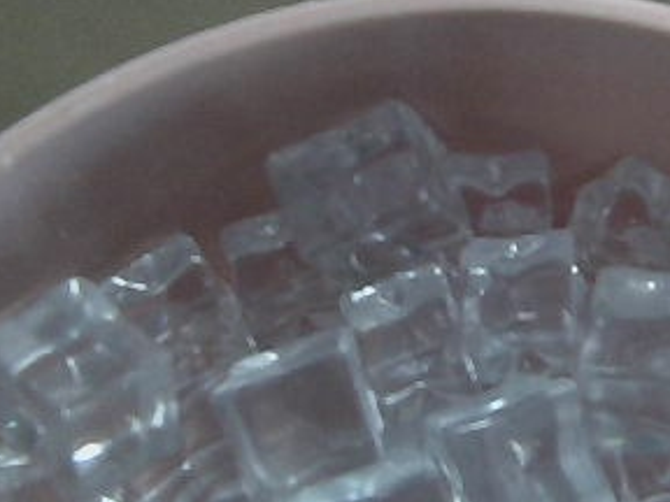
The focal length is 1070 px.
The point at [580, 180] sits 19 cm from the camera.
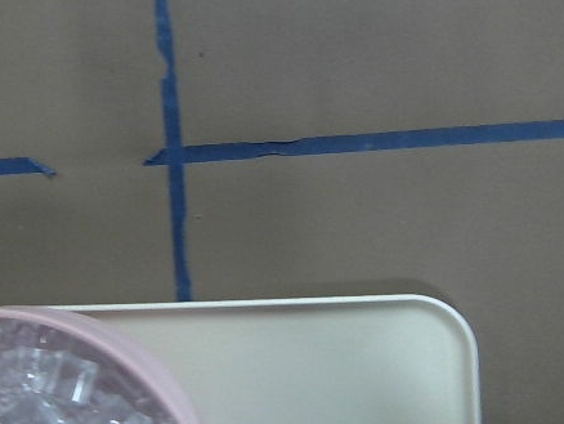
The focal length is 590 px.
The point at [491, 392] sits 35 cm from the camera.
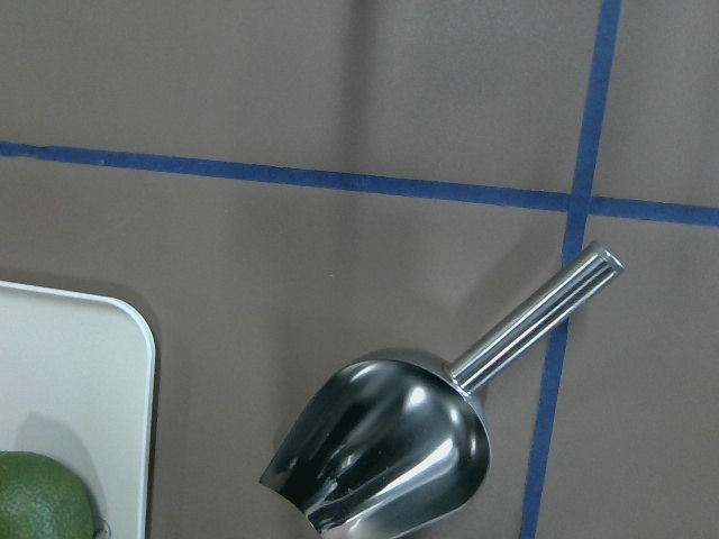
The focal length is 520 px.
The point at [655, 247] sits 28 cm from the camera.
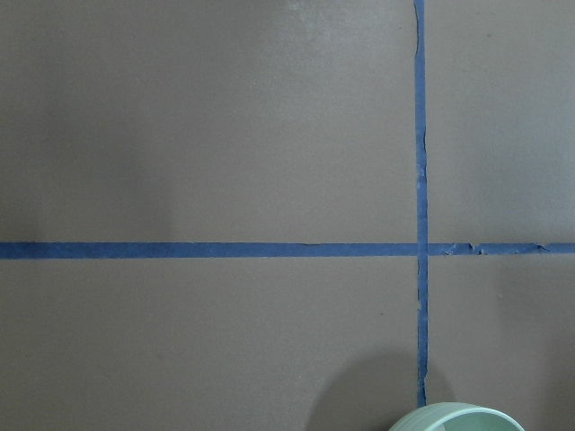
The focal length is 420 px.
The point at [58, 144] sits 25 cm from the camera.
